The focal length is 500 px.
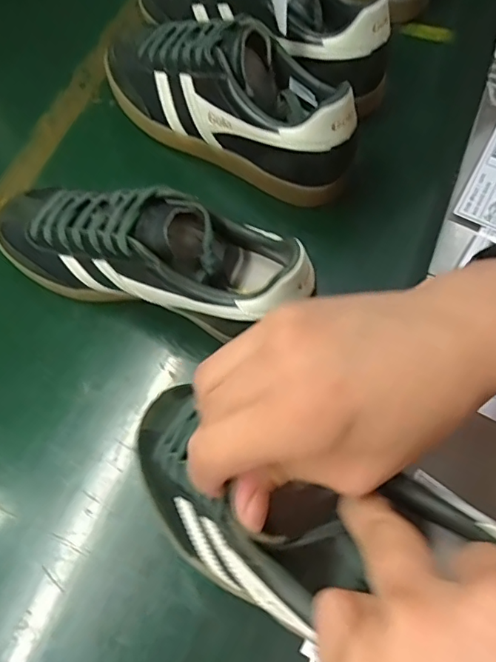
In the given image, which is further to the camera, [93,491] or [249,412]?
[93,491]

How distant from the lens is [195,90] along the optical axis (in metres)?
0.430

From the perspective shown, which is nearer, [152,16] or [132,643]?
[132,643]

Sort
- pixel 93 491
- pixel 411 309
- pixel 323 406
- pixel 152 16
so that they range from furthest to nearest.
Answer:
pixel 152 16
pixel 93 491
pixel 411 309
pixel 323 406

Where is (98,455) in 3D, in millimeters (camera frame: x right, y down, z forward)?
(-112, 93, 376)

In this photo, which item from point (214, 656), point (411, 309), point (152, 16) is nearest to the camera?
point (411, 309)

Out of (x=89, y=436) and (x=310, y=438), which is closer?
(x=310, y=438)

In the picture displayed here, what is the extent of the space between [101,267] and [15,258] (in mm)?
97

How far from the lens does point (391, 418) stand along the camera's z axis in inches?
6.54

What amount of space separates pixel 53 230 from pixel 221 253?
12.8cm

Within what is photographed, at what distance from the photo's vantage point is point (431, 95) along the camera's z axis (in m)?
0.522

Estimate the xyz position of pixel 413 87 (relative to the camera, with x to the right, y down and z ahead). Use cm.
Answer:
(17.0, -25.0, 51.7)

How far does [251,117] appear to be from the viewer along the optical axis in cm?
40.8

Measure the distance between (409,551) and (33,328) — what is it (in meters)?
0.351

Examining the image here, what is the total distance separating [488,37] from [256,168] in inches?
11.21

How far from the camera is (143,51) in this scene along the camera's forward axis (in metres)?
0.463

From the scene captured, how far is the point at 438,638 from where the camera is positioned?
0.397 feet

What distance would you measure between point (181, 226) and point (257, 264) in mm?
72

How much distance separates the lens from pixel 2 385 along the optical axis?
0.402 m

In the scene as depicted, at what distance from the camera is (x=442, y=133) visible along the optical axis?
0.526 metres

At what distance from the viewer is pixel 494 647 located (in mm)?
116

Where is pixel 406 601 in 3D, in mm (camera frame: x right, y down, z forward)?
(41, 71, 132)

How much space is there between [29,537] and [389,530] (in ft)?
0.946
